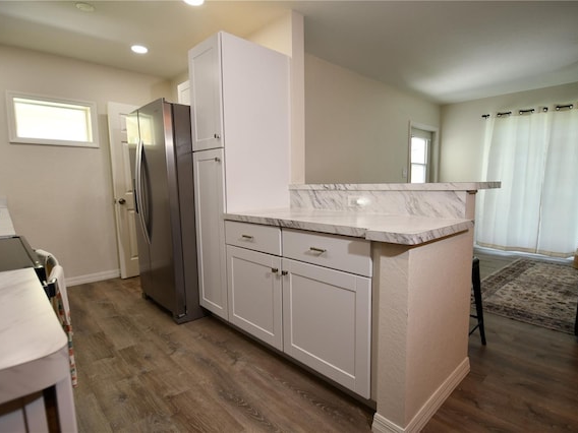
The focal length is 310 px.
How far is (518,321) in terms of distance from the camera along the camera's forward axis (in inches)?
94.1

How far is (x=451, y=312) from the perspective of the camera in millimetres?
1575

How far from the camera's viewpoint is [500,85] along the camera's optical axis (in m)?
4.36

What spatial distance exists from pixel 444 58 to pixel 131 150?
349 centimetres

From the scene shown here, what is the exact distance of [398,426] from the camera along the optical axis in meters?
1.30

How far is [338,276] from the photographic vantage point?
1471 mm

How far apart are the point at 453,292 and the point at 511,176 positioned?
4132 millimetres

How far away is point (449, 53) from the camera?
3.29 metres

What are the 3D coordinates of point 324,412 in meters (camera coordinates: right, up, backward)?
(0.17, -0.97, -1.51)

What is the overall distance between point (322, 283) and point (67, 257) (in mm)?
3196

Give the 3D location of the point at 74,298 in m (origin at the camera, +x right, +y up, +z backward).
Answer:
(-2.11, -0.81, -3.11)

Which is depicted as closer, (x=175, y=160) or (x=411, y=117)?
(x=175, y=160)

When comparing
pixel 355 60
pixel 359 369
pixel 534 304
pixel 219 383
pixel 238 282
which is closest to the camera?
pixel 359 369

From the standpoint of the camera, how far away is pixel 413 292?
126 cm

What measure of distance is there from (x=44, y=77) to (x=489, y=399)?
15.0ft

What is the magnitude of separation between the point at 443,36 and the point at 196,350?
3.47m

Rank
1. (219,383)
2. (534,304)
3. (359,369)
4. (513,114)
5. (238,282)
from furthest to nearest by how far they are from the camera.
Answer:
1. (513,114)
2. (534,304)
3. (238,282)
4. (219,383)
5. (359,369)

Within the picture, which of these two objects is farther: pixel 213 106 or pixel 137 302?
pixel 137 302

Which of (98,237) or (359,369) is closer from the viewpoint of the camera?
(359,369)

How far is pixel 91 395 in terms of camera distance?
5.56 ft

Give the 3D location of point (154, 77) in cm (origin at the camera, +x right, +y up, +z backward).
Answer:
(-168, 174, -391)

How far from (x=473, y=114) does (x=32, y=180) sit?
6200 millimetres

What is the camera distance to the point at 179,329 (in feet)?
7.90
